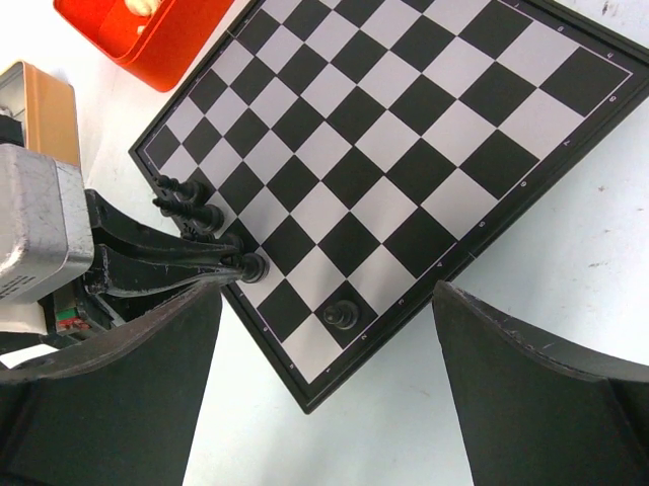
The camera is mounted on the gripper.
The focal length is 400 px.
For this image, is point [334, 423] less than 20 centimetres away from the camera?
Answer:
nope
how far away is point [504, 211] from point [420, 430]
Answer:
The distance from point [420, 430] to point [504, 211] is 15.5 centimetres.
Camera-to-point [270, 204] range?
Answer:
Relative to the camera, point [270, 204] sits at a depth of 32.0 centimetres.
